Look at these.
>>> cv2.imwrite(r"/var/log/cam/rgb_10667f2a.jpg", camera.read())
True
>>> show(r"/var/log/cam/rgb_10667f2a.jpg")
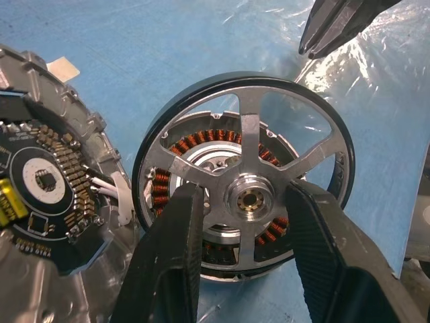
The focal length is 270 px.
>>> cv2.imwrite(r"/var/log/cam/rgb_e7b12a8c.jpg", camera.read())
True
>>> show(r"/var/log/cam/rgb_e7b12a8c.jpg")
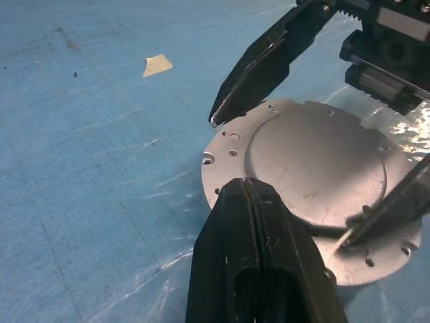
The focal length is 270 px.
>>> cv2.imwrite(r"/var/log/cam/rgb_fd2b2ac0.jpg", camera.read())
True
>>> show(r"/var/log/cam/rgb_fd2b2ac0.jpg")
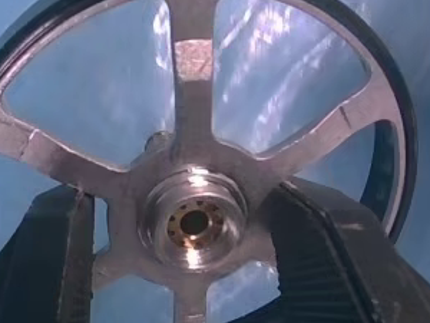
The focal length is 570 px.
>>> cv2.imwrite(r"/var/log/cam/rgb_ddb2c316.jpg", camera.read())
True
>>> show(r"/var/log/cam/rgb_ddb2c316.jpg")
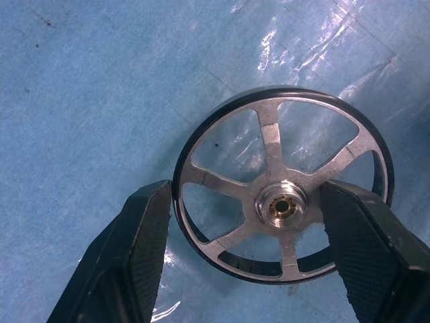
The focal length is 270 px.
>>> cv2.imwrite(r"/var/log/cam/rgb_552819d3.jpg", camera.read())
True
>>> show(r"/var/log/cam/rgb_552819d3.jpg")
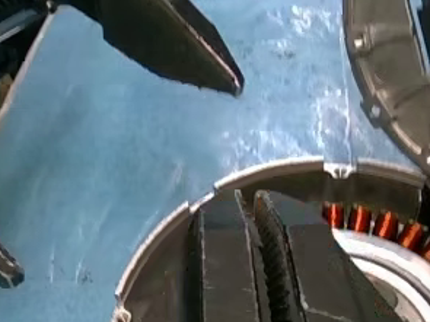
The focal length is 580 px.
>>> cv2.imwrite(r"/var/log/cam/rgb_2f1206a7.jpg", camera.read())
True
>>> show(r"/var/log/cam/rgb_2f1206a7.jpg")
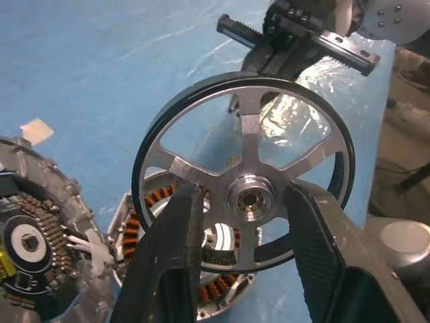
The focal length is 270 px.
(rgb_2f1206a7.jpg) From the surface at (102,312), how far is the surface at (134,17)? 40.2 centimeters
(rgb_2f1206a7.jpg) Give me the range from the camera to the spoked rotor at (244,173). 9.3 centimeters
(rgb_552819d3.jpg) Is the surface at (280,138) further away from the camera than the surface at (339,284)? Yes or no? yes
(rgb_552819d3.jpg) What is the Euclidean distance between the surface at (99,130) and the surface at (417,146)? 12.1 centimeters
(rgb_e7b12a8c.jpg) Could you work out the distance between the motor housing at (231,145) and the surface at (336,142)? 4.7 centimeters
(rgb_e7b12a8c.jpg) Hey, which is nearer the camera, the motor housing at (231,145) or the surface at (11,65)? the motor housing at (231,145)
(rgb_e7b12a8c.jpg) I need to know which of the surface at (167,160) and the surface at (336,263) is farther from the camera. the surface at (167,160)
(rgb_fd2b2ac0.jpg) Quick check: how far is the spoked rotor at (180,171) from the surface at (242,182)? 1.1 centimeters
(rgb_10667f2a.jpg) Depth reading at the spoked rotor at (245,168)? 9.0 centimeters
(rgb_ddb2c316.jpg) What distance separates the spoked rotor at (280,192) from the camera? 9.3 centimeters
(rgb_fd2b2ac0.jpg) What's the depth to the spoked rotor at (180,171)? 9.7 centimeters
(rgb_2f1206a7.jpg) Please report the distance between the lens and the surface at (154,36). 36.7 centimeters
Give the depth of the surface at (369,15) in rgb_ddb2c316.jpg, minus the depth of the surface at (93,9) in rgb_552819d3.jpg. -5.3 centimeters
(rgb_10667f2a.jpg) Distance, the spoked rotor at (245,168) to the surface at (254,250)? 3.7 centimeters
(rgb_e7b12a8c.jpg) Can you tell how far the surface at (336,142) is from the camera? 11.8 centimeters
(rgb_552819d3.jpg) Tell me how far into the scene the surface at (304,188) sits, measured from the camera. 14.7 centimeters
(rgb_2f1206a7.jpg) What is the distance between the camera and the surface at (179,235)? 6.4 centimeters
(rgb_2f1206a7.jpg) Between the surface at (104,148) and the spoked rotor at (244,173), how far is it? 17.8 centimeters
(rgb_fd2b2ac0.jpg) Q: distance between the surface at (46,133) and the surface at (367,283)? 5.4 centimeters
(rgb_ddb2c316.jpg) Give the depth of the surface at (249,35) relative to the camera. 12.1 centimeters
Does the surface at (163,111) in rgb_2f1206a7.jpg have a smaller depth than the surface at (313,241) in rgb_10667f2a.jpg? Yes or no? no
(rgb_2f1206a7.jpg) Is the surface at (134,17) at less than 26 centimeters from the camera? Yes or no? no
